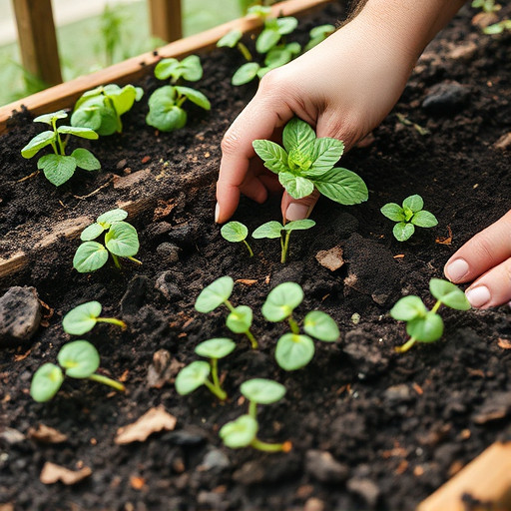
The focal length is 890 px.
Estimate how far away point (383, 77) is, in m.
0.55
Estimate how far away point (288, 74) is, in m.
0.54
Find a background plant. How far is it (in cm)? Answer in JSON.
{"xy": [58, 144], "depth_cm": 58.7}
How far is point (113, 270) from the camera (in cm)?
53.1
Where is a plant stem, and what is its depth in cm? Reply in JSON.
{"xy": [108, 381], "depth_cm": 46.0}
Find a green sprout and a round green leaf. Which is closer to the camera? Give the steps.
Green sprout: pixel (310, 165), depth ≈ 51.7 cm
Round green leaf: pixel (262, 390), depth ≈ 42.7 cm
Comparison: 42.7 < 51.7
Closer to the camera: round green leaf
